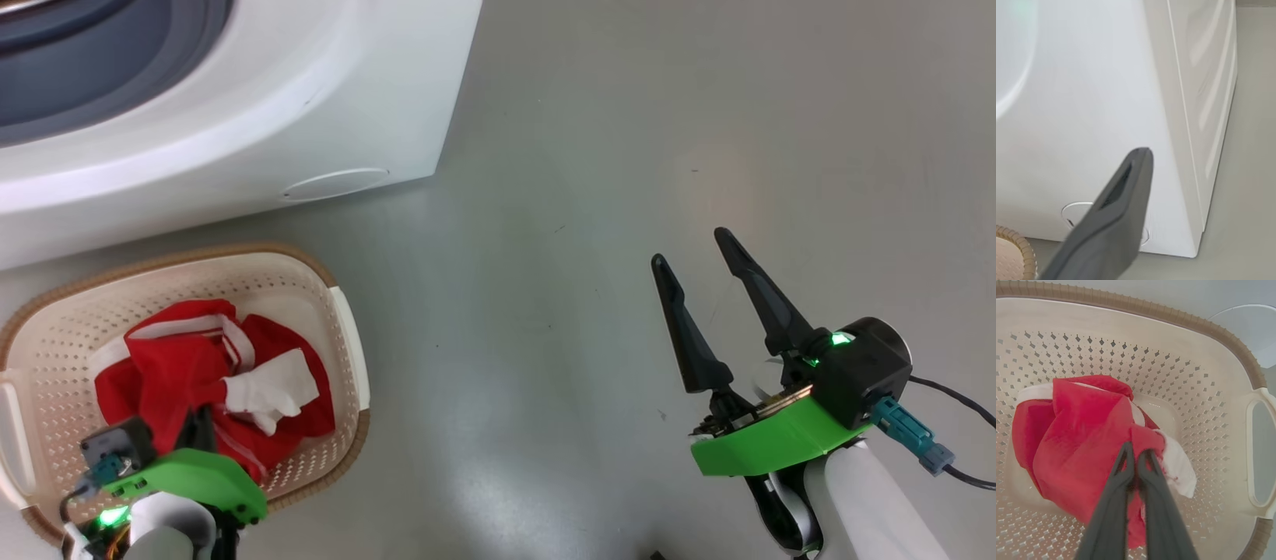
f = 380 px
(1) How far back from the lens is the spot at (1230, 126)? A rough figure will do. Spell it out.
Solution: Seventy centimetres
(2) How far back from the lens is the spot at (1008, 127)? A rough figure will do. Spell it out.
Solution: Forty centimetres
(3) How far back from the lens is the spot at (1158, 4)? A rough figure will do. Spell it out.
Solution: Twenty-eight centimetres
